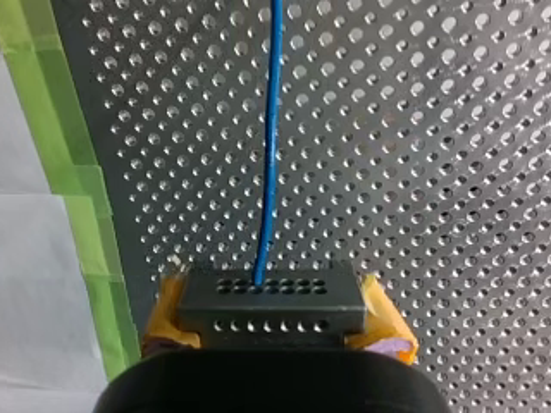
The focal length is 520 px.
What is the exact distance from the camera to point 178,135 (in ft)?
1.337

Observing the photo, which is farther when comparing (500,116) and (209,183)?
(209,183)

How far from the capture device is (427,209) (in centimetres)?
40.2

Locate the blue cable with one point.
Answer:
(267,136)

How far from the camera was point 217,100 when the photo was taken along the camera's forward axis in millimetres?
388

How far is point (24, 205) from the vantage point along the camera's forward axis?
456 mm

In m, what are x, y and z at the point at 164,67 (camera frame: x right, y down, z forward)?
(-0.082, -0.102, 0.383)

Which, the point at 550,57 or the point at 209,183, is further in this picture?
the point at 209,183

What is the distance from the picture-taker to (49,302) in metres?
0.506

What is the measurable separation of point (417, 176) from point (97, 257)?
0.287 meters

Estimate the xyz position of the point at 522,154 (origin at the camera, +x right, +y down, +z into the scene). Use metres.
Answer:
(0.175, -0.037, 0.375)

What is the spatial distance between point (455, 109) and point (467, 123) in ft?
0.045

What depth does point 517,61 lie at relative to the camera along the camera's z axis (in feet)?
1.144

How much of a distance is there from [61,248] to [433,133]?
336 mm

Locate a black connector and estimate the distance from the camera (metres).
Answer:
[271,300], 0.113 metres

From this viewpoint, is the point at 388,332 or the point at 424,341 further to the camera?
the point at 424,341

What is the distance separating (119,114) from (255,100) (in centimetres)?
10.9

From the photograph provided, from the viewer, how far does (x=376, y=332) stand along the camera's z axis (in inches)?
4.50

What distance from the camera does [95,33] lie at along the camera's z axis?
38.0 cm
